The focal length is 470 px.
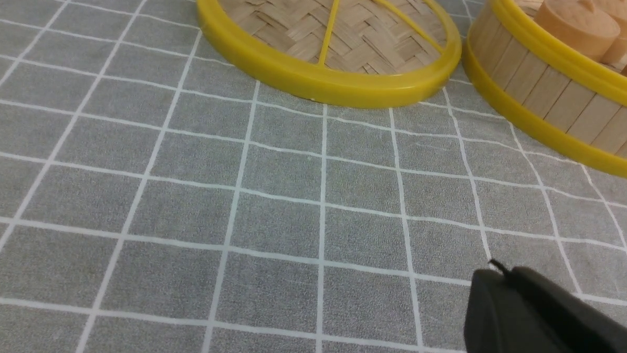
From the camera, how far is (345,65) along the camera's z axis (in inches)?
13.35

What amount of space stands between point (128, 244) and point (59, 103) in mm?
112

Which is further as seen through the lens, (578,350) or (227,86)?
(227,86)

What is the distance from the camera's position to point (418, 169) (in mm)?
311

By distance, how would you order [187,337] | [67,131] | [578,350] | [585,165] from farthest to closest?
[585,165] > [67,131] > [187,337] > [578,350]

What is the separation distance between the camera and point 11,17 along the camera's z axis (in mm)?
332

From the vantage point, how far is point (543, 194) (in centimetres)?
32.0

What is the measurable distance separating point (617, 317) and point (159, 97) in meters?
0.301

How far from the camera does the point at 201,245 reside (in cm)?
23.6

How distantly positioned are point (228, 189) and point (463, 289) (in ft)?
0.455

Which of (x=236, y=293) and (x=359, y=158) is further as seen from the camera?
(x=359, y=158)

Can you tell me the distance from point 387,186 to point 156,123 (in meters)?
0.146

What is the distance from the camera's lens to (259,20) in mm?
350

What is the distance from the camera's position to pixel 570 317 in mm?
92

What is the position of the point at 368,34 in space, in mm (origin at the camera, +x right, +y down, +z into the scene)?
(42, -108, 362)

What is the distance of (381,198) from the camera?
0.938 ft

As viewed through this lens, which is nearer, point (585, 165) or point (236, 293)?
point (236, 293)

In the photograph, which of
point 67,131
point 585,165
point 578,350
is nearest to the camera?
point 578,350

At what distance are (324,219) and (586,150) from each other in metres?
0.211

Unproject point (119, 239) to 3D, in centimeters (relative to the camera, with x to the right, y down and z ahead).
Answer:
(-9.3, 3.0, 22.8)

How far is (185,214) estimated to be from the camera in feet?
0.809

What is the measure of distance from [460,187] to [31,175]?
0.247 m

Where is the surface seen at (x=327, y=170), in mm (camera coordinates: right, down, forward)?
(9, -3, 292)
